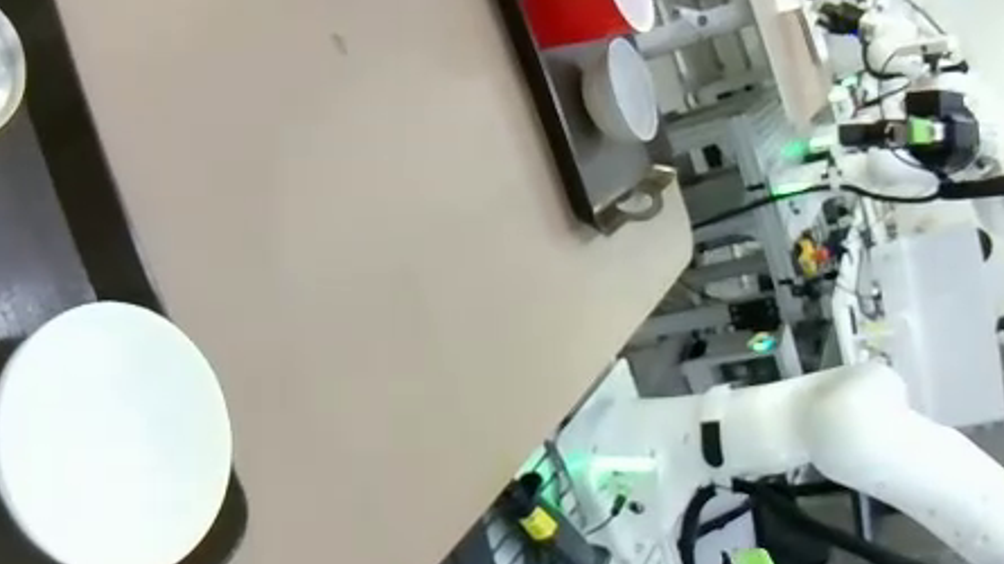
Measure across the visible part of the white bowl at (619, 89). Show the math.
Physical size: about 9.7 cm
Edge pixels: (605, 50), (635, 140)
Size in pixels = sqrt((635 - 605)^2 + (140 - 50)^2) = 95 px
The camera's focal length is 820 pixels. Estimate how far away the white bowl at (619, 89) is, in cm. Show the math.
Distance from the camera = focal length * physical size / size in pixels = 820 * 9.7 / 95 = 83.7 cm
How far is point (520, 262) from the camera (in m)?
0.692
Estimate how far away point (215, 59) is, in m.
0.458
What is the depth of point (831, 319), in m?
2.343
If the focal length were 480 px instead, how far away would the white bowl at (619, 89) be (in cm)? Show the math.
Distance from the camera = focal length * physical size / size in pixels = 480 * 9.7 / 95 = 49.0 cm
